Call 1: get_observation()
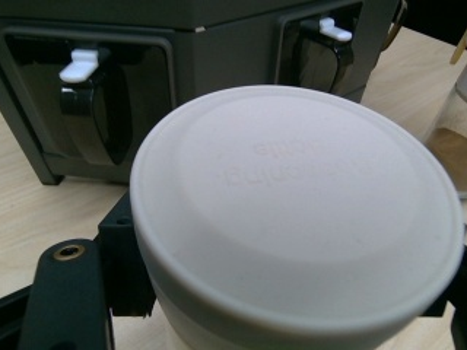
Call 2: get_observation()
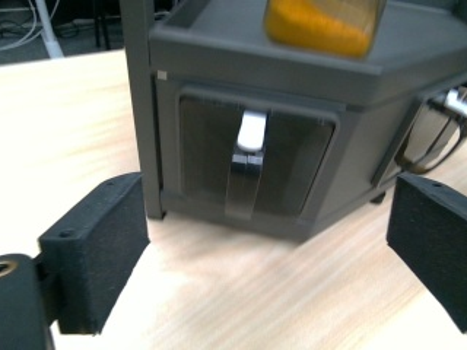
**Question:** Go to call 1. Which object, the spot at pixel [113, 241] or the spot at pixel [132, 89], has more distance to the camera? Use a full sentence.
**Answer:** Between the spot at pixel [113, 241] and the spot at pixel [132, 89], the one lying at greater depth is the spot at pixel [132, 89].

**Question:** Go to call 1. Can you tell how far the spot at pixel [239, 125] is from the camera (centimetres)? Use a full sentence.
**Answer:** The spot at pixel [239, 125] is at a depth of 8.8 centimeters.

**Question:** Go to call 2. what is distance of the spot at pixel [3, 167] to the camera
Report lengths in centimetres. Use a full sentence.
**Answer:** Along the camera's viewing axis, the spot at pixel [3, 167] is 26.2 centimeters out.

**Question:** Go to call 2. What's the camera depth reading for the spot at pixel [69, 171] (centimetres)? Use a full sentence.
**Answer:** The image puts the spot at pixel [69, 171] at a depth of 26.7 centimeters.

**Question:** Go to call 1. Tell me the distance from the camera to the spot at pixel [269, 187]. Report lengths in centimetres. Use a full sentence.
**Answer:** Looking through the camera, the spot at pixel [269, 187] is about 7.3 centimeters away.

